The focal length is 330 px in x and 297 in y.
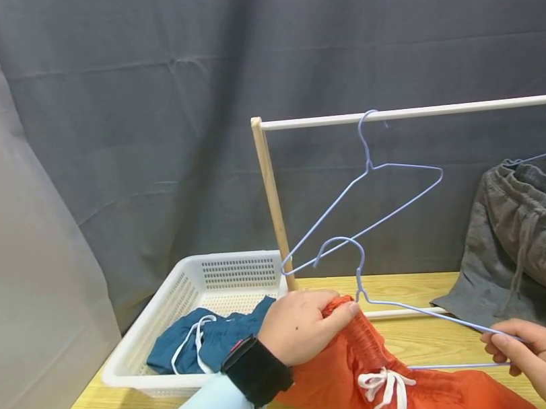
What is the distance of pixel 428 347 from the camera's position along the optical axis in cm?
56.2

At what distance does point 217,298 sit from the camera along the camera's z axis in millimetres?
814

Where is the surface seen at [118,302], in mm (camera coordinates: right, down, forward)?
(-313, 223, 721)

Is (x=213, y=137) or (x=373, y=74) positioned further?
(x=213, y=137)

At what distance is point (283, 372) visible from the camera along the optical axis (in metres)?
0.353

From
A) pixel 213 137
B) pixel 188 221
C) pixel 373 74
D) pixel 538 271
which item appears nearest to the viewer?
pixel 538 271

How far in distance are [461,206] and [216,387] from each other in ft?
1.955

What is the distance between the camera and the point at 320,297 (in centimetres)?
39.6

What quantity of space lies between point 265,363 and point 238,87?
1.750 ft

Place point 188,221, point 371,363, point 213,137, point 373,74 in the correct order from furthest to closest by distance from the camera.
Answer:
point 188,221, point 213,137, point 373,74, point 371,363

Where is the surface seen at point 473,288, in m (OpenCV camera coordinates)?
(0.425, 0.199, 0.650)

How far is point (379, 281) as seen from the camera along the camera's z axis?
74.9cm

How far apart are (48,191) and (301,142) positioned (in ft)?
1.478

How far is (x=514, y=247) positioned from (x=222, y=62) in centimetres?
66.4

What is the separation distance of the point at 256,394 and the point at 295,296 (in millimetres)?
117

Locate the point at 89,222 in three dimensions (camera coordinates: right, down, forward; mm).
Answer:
(-337, 37, 661)

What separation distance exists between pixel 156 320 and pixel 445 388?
51.7 cm

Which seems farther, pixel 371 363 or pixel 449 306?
pixel 449 306

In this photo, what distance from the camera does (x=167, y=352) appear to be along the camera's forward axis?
60.1 centimetres

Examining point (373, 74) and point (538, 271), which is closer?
point (538, 271)

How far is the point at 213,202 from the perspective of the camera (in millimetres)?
772

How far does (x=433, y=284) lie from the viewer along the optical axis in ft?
2.306

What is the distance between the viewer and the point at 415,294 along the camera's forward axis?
692 mm
